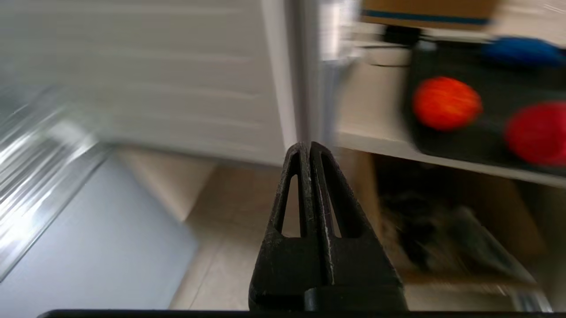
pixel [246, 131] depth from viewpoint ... 18.2 inches
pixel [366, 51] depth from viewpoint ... 24.9 inches
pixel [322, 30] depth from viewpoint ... 12.1 inches
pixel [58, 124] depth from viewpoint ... 23.2 inches
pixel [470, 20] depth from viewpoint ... 22.3 inches
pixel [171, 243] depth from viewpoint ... 39.5 inches
